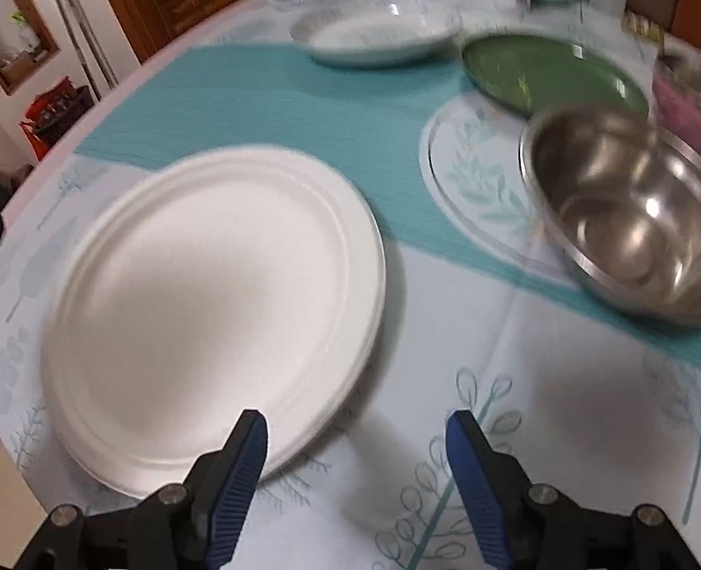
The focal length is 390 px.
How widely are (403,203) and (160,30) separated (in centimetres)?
131.8

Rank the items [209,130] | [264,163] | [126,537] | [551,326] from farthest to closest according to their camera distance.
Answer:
[209,130] → [264,163] → [551,326] → [126,537]

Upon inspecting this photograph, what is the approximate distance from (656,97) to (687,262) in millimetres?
173

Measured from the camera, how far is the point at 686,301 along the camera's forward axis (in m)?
0.15

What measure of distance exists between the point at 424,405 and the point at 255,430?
91 mm

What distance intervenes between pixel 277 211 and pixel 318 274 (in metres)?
0.06

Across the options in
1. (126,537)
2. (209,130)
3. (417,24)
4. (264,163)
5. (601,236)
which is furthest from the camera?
(417,24)

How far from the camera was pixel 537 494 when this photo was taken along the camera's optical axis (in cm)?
6.9

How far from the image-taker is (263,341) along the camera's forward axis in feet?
0.64

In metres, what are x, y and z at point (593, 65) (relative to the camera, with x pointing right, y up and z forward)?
(0.236, 0.222, 0.284)

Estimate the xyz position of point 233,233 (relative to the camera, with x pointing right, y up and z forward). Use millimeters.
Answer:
(-72, 33, 233)

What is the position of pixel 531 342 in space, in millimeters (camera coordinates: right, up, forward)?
(89, -27, 175)

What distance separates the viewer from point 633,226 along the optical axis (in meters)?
0.20

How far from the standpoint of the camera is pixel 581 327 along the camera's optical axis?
0.17 metres

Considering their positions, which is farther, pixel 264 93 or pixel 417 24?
pixel 417 24

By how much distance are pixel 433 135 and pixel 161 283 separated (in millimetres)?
211

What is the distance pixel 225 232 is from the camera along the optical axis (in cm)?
23.5

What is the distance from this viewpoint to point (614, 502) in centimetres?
12.7

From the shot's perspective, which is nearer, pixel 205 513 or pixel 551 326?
pixel 205 513

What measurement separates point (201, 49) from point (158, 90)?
106 millimetres

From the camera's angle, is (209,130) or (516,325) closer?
(516,325)

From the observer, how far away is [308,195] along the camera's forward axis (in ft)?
0.75

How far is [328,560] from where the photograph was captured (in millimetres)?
137
